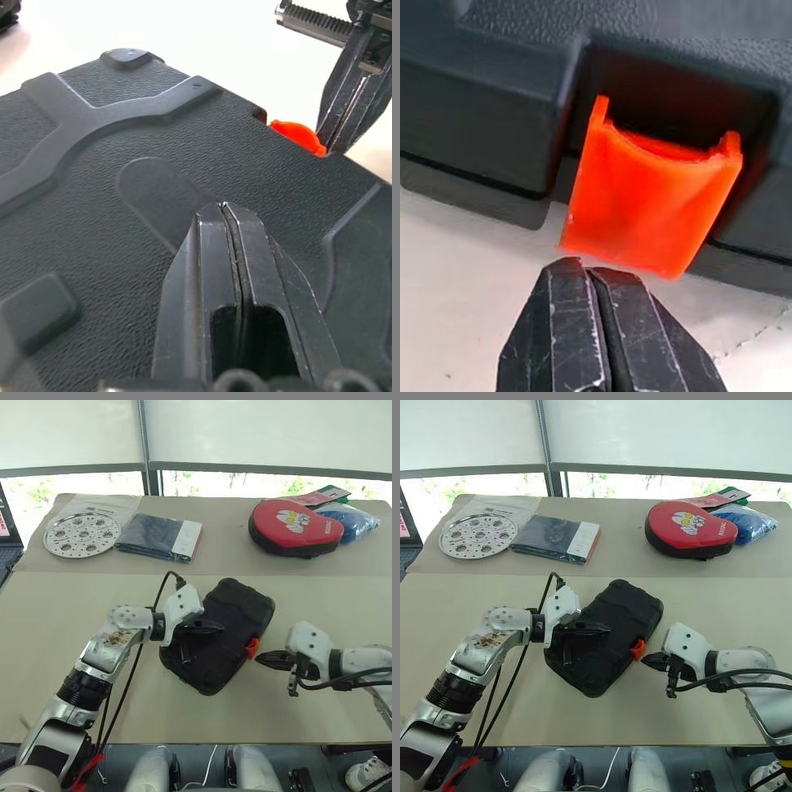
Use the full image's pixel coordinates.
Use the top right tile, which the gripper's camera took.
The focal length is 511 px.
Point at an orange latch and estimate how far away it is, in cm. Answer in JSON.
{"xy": [649, 203], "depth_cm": 9.1}
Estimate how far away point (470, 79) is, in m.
0.083
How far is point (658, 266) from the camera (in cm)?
10.6
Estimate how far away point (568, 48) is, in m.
0.082
